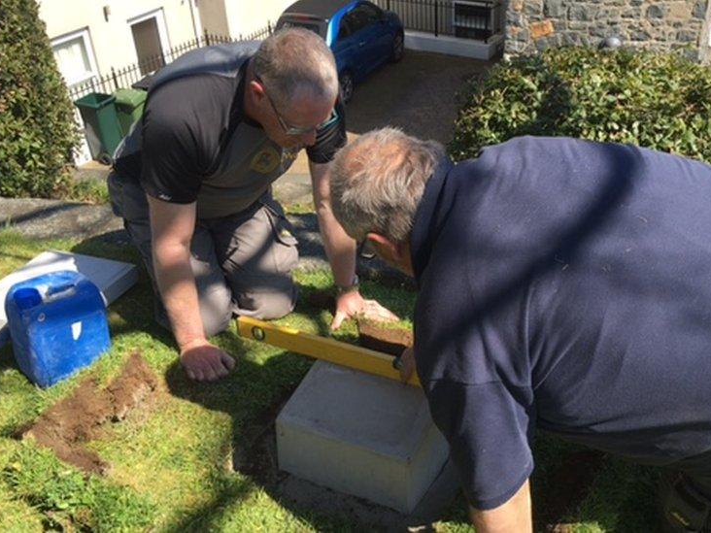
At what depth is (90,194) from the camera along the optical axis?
7320 mm

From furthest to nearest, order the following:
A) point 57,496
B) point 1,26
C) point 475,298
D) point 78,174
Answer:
point 78,174
point 1,26
point 57,496
point 475,298

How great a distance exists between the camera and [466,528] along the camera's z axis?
2709mm

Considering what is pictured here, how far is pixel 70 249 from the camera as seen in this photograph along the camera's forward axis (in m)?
4.61

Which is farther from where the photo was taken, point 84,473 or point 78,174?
point 78,174

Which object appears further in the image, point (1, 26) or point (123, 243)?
point (1, 26)

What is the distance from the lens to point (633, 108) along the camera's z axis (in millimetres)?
4766

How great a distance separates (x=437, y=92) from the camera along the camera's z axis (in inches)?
510

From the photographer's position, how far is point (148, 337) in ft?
12.1

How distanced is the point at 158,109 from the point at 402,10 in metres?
13.1

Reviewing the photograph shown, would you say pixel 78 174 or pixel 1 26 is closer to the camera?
pixel 1 26

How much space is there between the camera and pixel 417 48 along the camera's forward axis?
15003mm

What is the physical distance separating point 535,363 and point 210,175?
1.80m

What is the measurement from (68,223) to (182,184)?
87.9 inches

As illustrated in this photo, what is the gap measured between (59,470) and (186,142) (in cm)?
127

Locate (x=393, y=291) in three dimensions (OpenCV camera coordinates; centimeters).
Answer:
(21, 14, 419)

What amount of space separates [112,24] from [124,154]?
9536mm

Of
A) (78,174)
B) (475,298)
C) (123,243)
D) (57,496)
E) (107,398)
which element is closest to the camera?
(475,298)

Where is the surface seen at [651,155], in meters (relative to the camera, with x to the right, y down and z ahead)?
(0.78, -0.29, 1.99)

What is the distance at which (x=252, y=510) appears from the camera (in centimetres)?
281

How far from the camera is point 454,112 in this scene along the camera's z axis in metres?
12.1

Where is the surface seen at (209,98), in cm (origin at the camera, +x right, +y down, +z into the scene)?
(-57, -65, 304)

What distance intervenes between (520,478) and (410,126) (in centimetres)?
1018
